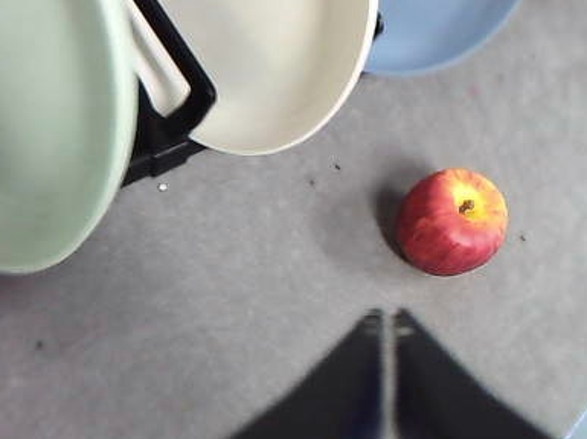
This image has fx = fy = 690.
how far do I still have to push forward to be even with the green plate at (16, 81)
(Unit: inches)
7.6 inches
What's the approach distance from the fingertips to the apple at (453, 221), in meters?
0.293 meters
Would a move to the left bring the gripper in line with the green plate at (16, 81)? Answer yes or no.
yes
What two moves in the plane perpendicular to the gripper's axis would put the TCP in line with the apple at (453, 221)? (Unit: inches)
right by 1.7 inches, down by 3.9 inches
